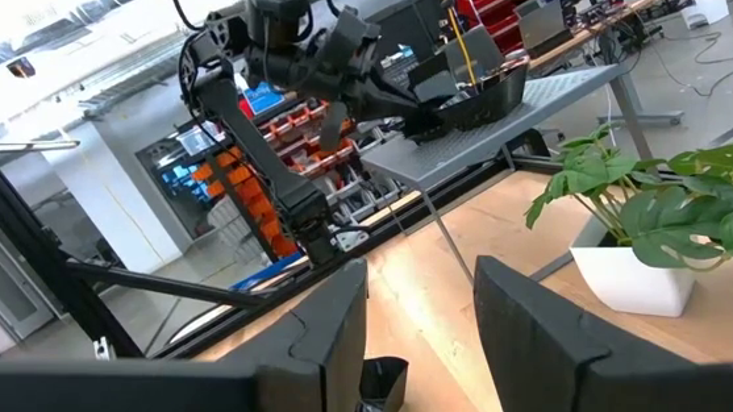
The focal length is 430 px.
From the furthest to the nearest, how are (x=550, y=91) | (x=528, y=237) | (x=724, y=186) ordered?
(x=528, y=237), (x=550, y=91), (x=724, y=186)

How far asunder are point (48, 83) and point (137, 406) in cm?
458.2

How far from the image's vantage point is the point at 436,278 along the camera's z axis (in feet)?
1.76

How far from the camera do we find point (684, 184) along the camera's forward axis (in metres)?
0.26

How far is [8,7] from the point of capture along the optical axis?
2.85 meters

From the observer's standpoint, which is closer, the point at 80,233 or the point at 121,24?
the point at 121,24

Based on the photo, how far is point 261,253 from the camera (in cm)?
273.2

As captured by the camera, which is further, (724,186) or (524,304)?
(724,186)

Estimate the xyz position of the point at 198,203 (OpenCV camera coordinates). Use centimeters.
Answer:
(-186.9, -3.1, 473.5)

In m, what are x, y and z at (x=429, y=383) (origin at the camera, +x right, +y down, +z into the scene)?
(0.056, 0.157, 0.373)

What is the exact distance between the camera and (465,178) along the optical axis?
30.02 inches

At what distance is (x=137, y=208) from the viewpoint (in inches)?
181.42

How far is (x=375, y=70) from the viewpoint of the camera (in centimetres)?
50.5

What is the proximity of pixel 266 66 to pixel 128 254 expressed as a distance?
4.87 meters

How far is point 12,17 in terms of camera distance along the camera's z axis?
293.5cm

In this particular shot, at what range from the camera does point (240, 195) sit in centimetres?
251.8

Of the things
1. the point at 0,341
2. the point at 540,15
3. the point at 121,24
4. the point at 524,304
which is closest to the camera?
the point at 524,304

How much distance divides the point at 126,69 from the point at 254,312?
4.14m

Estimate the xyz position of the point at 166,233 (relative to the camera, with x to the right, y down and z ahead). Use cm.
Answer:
(-221.2, 30.4, 472.2)

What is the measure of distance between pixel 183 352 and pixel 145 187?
4.45 meters

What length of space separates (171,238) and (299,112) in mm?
3260

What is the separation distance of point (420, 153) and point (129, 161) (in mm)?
4824

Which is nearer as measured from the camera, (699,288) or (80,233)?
(699,288)
